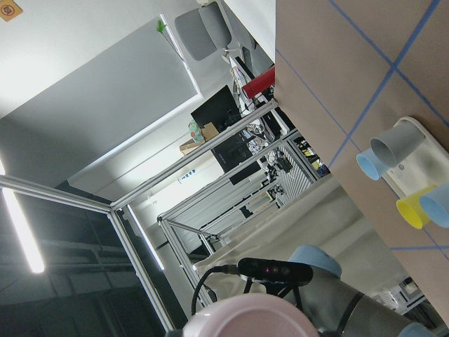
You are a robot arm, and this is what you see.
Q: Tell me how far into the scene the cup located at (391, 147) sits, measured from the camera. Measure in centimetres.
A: About 65.5 cm from the camera.
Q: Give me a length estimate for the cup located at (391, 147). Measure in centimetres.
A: I'd say 9.7 cm.
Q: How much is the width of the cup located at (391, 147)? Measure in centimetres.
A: Around 6.4 cm, I'd say.
